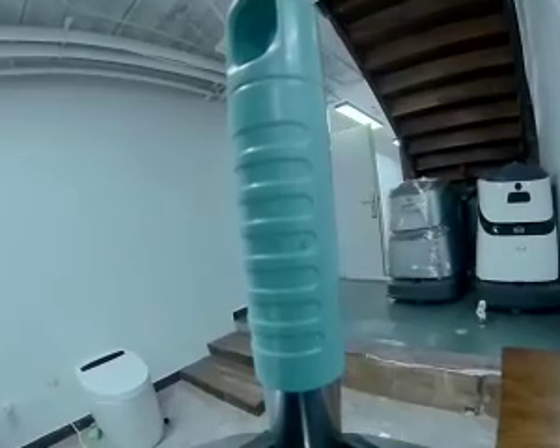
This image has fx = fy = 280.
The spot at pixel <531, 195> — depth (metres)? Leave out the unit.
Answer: 1.51
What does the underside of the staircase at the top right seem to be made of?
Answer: It looks like it is made of dark brown wood.
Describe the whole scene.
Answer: The view is of an indoor space with pale walls, pipes along the ceiling and a short set of steps leading up to a raised floor. Two large machines, one wrapped in clear plastic and one white and black, stand on the raised floor near a staircase, and a white bin-like container sits at the lower left. A teal handle fills the middle of the view.
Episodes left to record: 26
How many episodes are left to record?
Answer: 26 episodes
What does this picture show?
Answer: A teal ribbed handle stands upright close to the camera in a room with white walls, a few low steps, a staircase overhead and some bulky wheeled-looking machines in the background.
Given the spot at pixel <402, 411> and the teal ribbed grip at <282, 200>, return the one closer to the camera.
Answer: teal ribbed grip at <282, 200>
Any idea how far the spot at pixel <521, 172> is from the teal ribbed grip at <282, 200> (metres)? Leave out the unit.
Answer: 2.24
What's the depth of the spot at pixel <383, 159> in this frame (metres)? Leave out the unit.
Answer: 3.56
